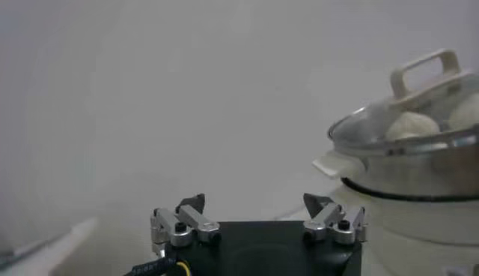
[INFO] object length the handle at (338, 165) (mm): 65
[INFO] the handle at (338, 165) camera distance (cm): 32.8
